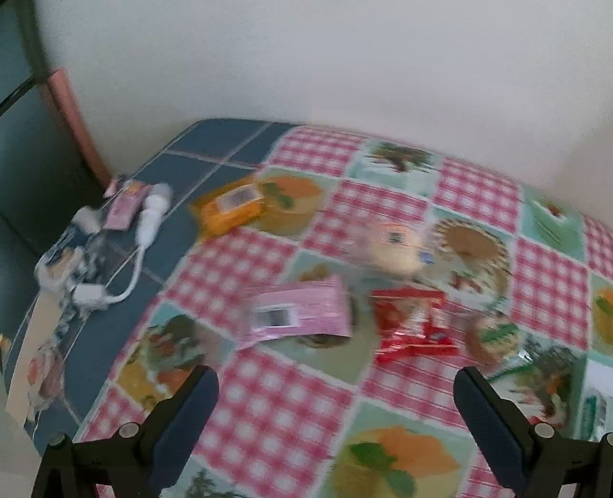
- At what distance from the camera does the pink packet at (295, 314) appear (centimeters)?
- about 24.2 centimeters
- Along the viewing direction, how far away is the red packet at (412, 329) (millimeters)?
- about 214 millimeters
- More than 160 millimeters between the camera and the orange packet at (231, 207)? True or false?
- true
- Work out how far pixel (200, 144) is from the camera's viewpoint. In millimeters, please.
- about 534 millimeters
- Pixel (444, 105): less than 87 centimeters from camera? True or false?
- true
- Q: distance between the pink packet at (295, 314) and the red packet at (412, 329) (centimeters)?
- about 9.7 centimeters
